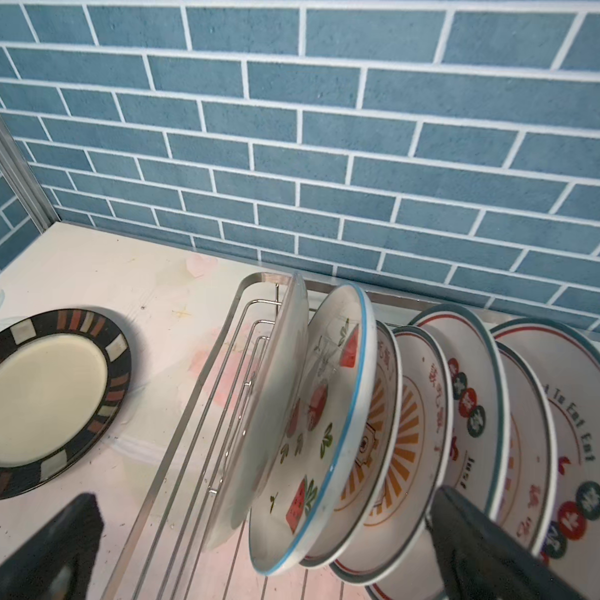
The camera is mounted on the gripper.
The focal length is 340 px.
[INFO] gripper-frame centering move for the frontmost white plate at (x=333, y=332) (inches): right: 3, down: 2
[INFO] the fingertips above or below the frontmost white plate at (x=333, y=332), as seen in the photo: below
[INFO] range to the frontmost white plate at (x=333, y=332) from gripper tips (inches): 8
